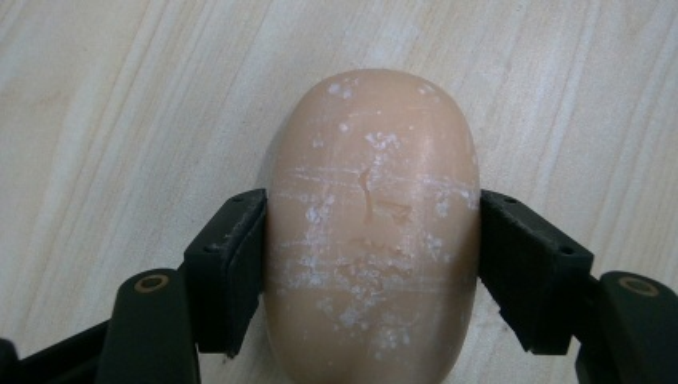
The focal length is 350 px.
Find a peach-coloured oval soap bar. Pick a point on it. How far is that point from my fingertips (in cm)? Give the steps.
Where the fingertips would meet: pixel (368, 215), depth ≈ 11.4 cm
Peach-coloured oval soap bar: pixel (373, 226), depth ≈ 7.5 cm
Ahead = object depth − fingertip depth = 7.5 − 11.4 = -3.9 cm
Right of the fingertips ≈ -0.2 cm
Down from the fingertips ≈ 0.0 cm
Total distance = √(ahead² + right² + down²) = √((-3.9)² + (-0.2)² + 0.0²) = 3.9 cm
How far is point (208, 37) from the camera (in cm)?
11.8
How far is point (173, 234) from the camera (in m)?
0.110
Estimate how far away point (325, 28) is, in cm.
11.9
